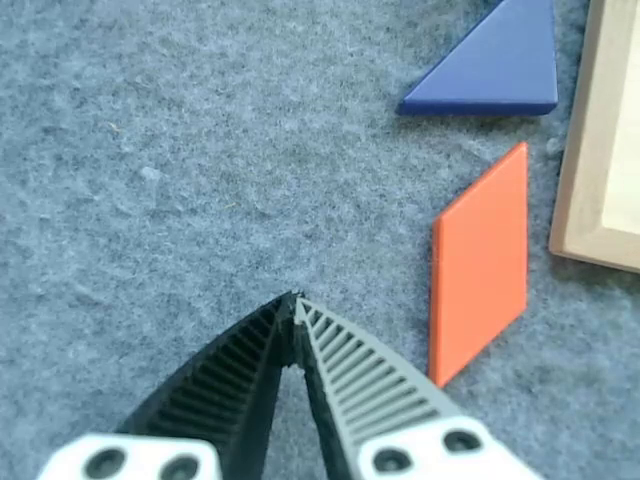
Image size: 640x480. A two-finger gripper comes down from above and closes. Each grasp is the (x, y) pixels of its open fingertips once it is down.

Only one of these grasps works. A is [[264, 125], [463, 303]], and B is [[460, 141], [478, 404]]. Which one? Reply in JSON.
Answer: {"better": "B", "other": "finger_hits_object"}

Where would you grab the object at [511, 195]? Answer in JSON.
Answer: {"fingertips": [[379, 166], [580, 351]]}

